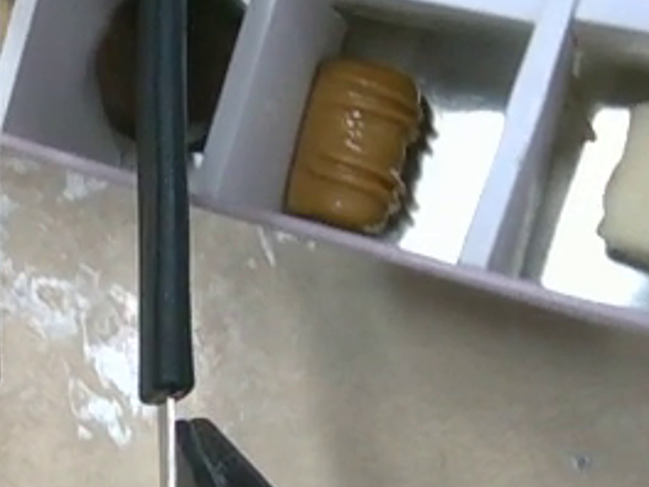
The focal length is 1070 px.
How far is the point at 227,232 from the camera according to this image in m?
0.238

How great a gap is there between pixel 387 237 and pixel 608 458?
0.059 m

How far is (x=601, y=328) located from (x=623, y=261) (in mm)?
14

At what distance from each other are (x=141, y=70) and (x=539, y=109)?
60mm

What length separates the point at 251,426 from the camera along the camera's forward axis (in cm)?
23.3

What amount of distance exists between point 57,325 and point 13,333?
0.013m

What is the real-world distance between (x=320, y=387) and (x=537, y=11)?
9.2 cm

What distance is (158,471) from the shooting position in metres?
0.238

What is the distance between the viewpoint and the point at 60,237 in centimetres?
24.9

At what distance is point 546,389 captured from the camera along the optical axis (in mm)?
218

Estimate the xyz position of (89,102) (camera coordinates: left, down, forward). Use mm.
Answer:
(48, -29, 217)

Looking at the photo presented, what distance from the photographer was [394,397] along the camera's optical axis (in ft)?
0.741

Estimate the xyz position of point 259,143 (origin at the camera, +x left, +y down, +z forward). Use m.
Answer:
(0.012, -0.017, 0.192)

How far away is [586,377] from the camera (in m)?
0.217

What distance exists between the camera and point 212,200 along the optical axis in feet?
0.593

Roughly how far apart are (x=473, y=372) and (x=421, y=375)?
10mm

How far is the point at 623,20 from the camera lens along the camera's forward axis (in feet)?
0.559

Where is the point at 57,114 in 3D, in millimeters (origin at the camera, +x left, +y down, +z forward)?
(53, -26, 208)
